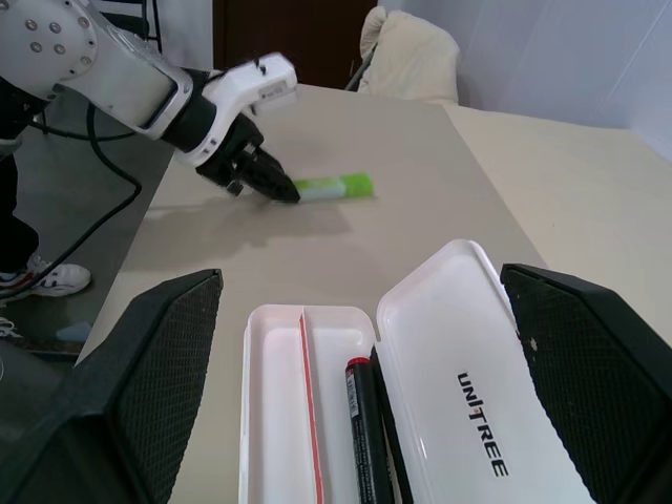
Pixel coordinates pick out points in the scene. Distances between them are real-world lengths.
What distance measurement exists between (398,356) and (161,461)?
212 mm

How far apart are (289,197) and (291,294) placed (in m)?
0.11

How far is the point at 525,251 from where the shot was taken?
40.7cm

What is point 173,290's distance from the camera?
3.10 inches

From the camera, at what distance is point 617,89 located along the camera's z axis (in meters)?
0.72

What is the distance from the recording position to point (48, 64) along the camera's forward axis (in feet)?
0.80

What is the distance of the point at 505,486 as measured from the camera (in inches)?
7.06

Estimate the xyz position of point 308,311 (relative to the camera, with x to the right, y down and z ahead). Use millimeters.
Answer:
(-15, 43, 293)

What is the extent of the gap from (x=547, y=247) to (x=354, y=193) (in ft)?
0.67

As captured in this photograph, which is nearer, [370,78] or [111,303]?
[111,303]

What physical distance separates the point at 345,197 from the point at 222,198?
0.410 feet

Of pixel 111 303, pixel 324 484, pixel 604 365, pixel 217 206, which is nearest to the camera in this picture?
pixel 604 365

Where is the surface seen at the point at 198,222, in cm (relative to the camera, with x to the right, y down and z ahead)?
(-11.9, -2.6, 37.7)

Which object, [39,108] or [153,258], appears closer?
[39,108]

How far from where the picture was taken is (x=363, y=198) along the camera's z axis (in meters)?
0.43

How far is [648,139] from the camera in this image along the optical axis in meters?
0.68

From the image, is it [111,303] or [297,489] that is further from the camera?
[111,303]

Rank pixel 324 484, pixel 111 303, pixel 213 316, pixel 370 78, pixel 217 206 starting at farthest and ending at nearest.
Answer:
1. pixel 370 78
2. pixel 217 206
3. pixel 111 303
4. pixel 324 484
5. pixel 213 316

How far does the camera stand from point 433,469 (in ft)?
0.70

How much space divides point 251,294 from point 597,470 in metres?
0.27

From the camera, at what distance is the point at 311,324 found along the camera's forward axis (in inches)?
11.55

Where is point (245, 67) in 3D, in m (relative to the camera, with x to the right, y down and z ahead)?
(-0.067, -0.146, 0.327)

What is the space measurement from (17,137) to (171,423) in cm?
29.1
